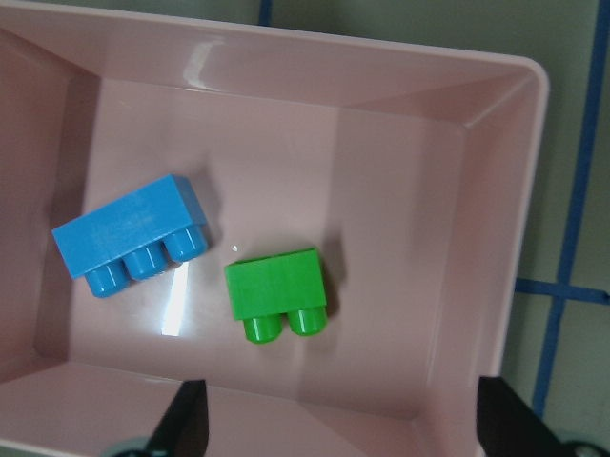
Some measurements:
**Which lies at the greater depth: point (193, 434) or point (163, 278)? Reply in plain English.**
Point (163, 278) is the more distant one.

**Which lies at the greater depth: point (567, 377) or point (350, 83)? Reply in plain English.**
Point (567, 377) is the more distant one.

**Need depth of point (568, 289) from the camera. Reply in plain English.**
31.0 centimeters from the camera.

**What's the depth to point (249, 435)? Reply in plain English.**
Its depth is about 27.8 centimeters.

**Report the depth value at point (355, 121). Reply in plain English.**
Maybe 31.5 centimeters.

